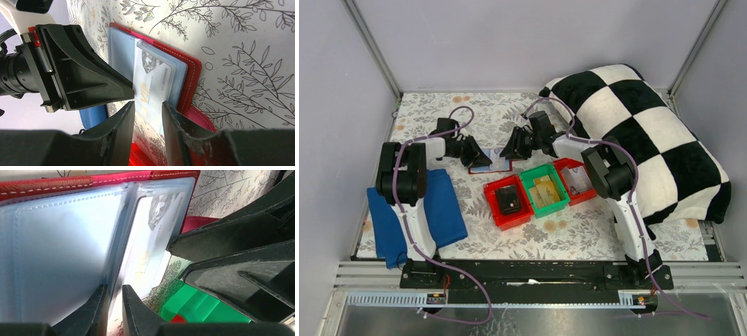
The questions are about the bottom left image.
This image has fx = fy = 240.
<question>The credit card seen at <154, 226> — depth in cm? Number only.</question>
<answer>14.8</answer>
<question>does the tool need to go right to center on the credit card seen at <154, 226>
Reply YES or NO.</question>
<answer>YES</answer>
